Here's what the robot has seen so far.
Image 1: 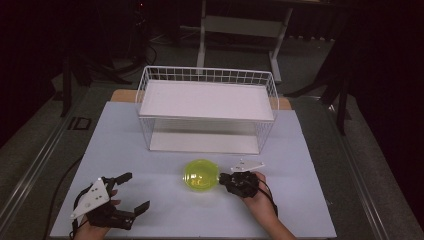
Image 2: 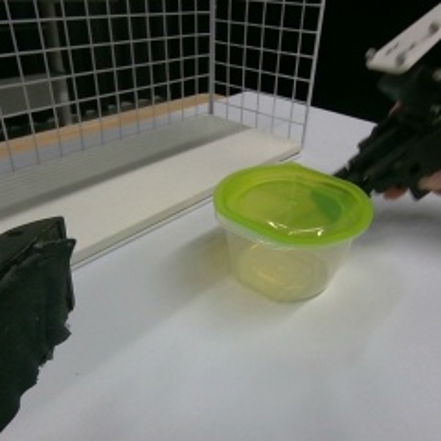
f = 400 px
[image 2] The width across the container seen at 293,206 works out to 3.4 inches.
